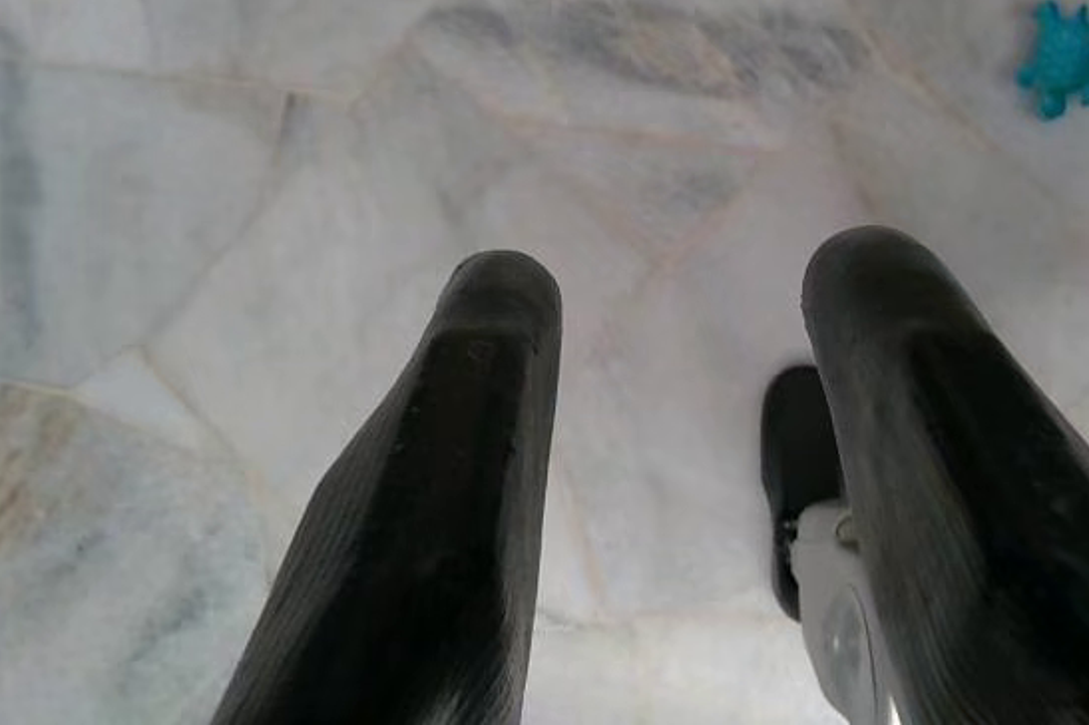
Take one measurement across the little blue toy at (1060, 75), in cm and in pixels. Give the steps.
Actual span ≈ 9.3 cm
Opposite edges: (1044, 120), (1087, 6)
Span in the image = √((1087 - 1044)² + (120 - 6)²) = 122 px
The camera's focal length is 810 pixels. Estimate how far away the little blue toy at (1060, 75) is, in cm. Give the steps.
Distance = focal length · actual span / span in the image = 810 · 9.3 / 122 = 61.7 cm
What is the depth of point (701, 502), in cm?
64.5
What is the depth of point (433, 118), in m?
0.699
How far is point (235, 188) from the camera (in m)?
0.722
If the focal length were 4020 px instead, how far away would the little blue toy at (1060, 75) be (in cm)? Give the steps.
Distance = focal length · actual span / span in the image = 4020 · 9.3 / 122 = 306.4 cm
